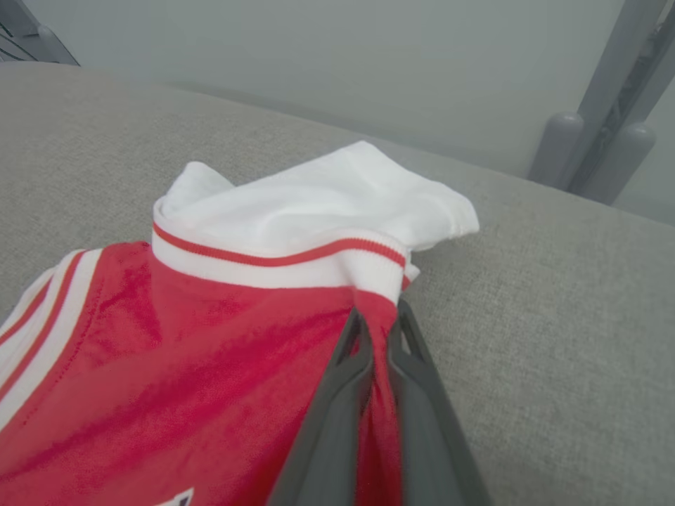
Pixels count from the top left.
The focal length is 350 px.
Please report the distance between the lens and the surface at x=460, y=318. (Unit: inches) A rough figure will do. 6
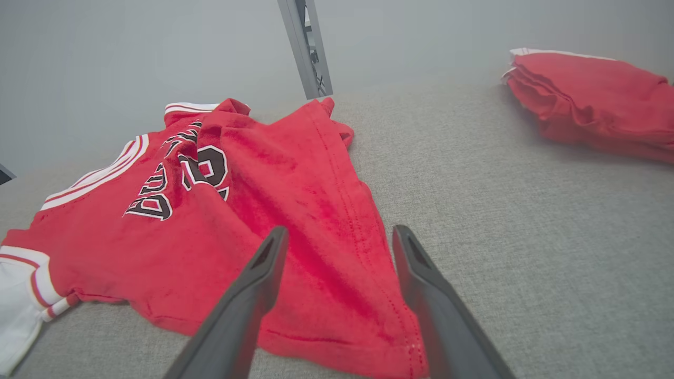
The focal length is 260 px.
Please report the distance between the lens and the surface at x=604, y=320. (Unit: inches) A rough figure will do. 5
